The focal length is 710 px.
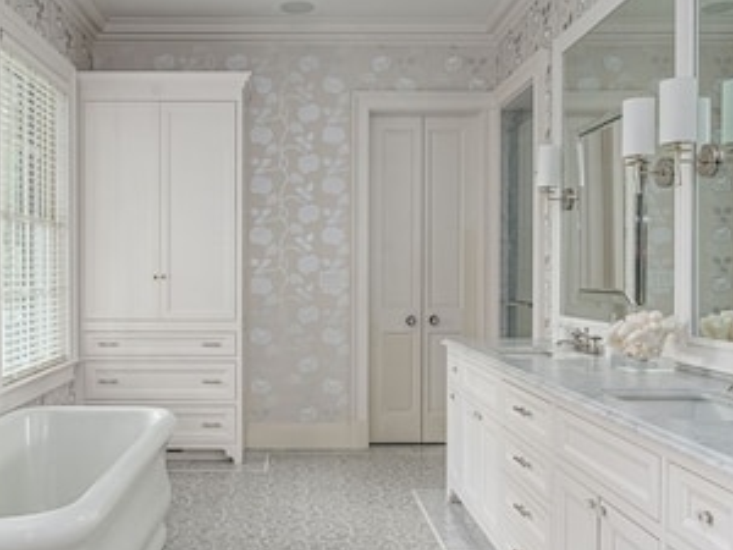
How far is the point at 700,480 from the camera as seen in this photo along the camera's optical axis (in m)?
1.48

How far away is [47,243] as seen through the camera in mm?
3824

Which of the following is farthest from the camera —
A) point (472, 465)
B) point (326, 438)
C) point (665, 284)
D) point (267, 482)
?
point (326, 438)

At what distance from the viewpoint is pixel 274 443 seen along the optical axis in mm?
4810

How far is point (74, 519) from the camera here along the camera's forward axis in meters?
1.81

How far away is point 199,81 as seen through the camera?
168 inches

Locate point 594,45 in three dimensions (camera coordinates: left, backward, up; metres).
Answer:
(-1.00, -3.31, 1.03)

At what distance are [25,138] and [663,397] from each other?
314cm

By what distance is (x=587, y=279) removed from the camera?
3429mm

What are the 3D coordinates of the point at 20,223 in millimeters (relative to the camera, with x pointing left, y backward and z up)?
(1785, -3475, 266)

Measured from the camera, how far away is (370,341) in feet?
16.4

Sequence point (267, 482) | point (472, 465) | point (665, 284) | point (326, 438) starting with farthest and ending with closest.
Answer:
point (326, 438) → point (267, 482) → point (472, 465) → point (665, 284)

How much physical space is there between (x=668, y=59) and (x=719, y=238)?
695 mm

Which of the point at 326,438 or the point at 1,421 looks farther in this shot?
the point at 326,438

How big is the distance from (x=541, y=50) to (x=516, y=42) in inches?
21.3

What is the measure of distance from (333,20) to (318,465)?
113 inches

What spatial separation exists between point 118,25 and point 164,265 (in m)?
1.68

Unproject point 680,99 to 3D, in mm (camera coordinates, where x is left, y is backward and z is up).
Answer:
(-1002, -2433, 571)

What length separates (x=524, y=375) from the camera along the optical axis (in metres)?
2.51

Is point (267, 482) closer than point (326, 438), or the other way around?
point (267, 482)

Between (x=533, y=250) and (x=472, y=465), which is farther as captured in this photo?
(x=533, y=250)

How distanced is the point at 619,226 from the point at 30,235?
2.87 meters

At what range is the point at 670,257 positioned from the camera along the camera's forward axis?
2677 mm
